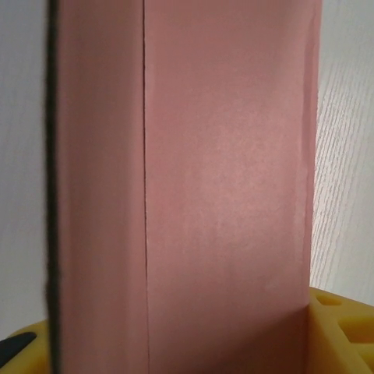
Please say distance from gripper finger tip until the paper box at x=222, y=187.
Answer: 1.7 in.
